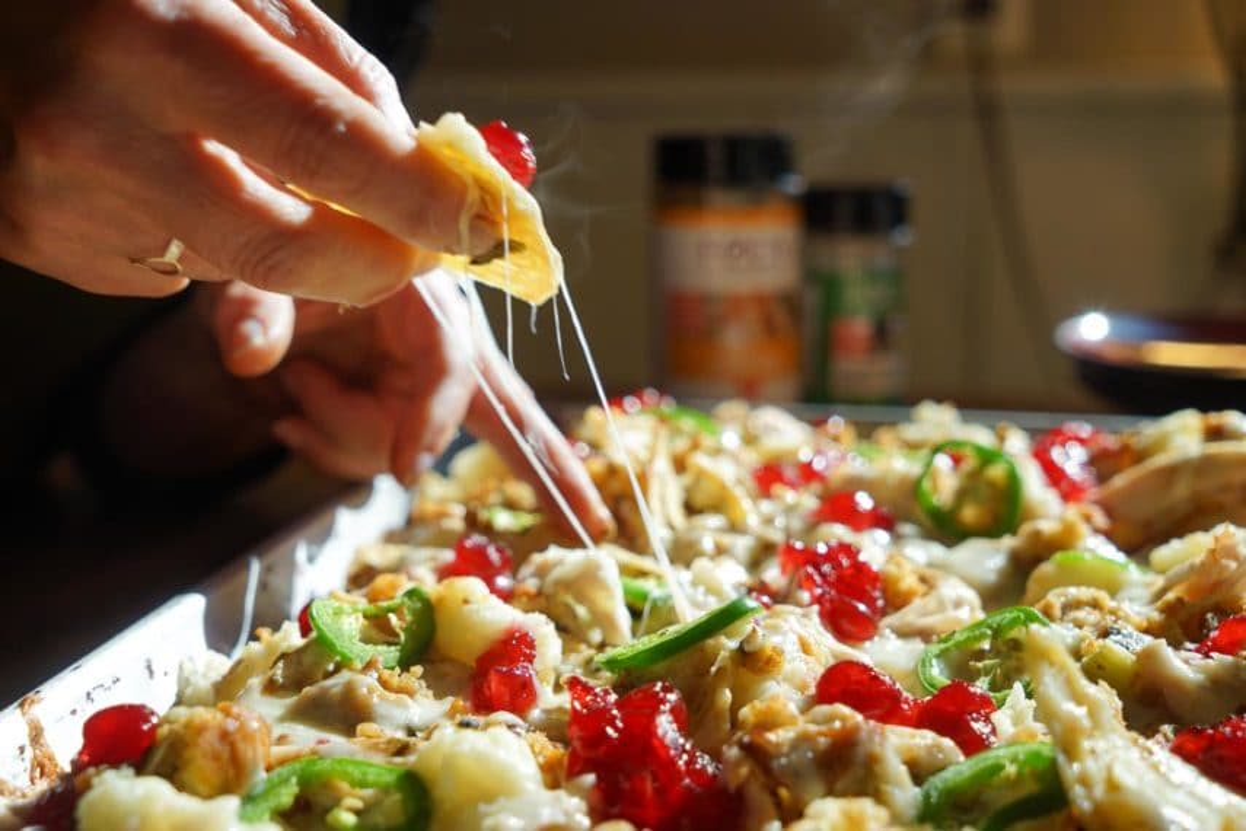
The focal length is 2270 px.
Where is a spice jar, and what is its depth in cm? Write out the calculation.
Location: (729, 267)
Edge pixels: (723, 136), (732, 395)
Span in pixels = sqrt((732 - 723)**2 + (395 - 136)**2) = 259 px
Real span ~ 12.1 cm
Distance = focal length * real span / span in pixels = 2270 * 12.1 / 259 = 106.1 cm
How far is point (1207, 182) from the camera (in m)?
1.373
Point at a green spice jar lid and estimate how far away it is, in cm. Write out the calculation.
Location: (859, 209)
Edge pixels: (805, 209), (907, 210)
Span in pixels = sqrt((907 - 805)**2 + (210 - 209)**2) = 102 px
Real span ~ 4.9 cm
Distance = focal length * real span / span in pixels = 2270 * 4.9 / 102 = 109.0 cm
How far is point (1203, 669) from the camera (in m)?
0.659
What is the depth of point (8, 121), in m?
0.637
